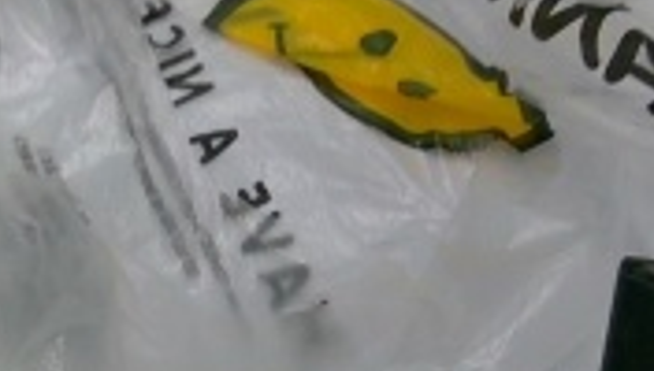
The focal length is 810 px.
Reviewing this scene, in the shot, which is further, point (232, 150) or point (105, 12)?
point (105, 12)

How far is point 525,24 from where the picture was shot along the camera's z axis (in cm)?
24.5

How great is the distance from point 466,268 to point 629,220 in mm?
45

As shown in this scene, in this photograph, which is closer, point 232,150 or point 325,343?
point 325,343

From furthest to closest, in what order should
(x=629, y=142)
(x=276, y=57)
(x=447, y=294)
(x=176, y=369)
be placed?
(x=276, y=57) > (x=629, y=142) > (x=447, y=294) > (x=176, y=369)

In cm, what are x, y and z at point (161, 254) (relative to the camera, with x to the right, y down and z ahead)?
(-4.1, 1.7, 19.7)

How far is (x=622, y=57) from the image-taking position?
217 mm

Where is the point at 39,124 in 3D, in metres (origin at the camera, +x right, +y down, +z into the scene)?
(-0.081, -0.018, 0.223)

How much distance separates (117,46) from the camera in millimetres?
251

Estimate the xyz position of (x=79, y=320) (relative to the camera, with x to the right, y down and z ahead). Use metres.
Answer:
(-0.057, 0.031, 0.178)

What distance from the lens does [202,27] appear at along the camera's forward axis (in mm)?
261

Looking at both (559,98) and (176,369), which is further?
(559,98)

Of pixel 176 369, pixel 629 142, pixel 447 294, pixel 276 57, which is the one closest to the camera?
pixel 176 369

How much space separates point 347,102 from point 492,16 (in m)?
0.056

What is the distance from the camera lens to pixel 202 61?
0.821 ft

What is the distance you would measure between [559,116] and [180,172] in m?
0.105

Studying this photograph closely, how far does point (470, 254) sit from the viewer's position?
0.205 meters

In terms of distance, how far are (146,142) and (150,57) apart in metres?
0.037

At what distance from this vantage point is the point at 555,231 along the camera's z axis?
0.211m

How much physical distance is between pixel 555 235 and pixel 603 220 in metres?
0.014

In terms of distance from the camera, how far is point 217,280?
19.4cm

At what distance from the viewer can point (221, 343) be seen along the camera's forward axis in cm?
18.2

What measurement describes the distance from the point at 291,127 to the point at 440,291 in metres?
0.067
